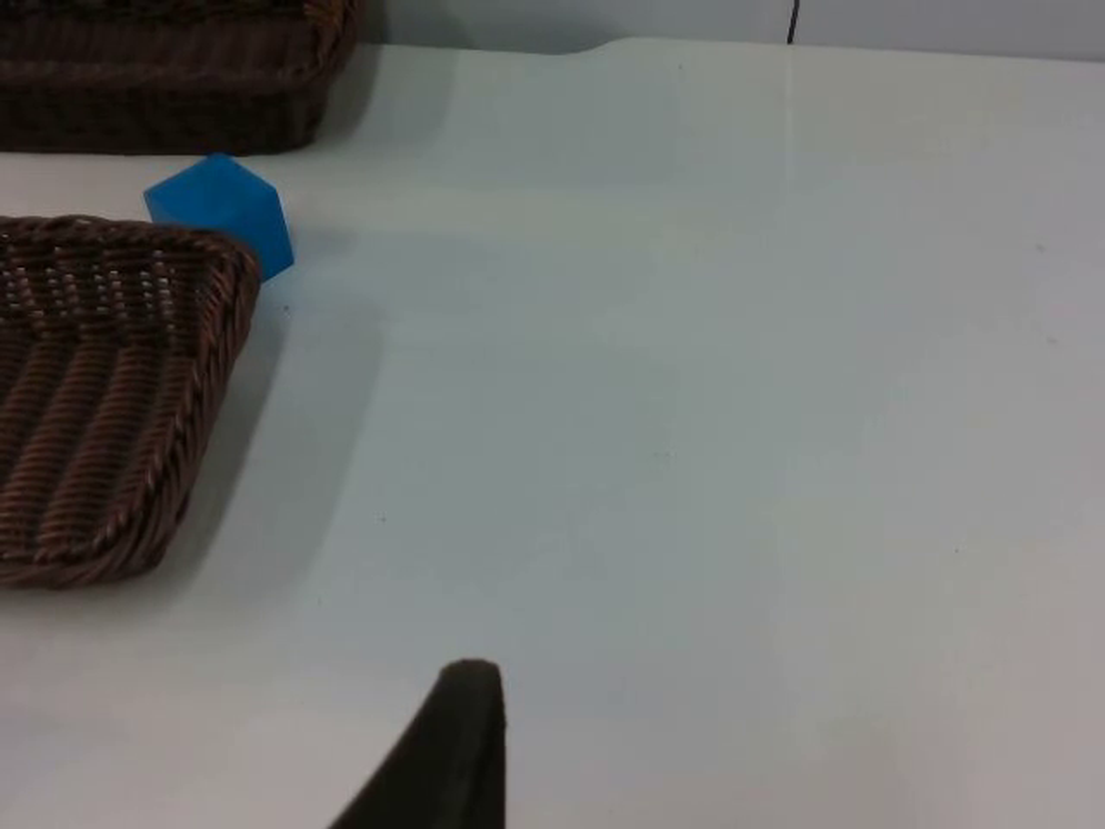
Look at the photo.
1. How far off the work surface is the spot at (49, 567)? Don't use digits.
six centimetres
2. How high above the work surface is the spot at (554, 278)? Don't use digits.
zero centimetres
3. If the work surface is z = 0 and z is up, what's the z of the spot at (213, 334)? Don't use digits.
six centimetres
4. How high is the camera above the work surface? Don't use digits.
thirty-eight centimetres
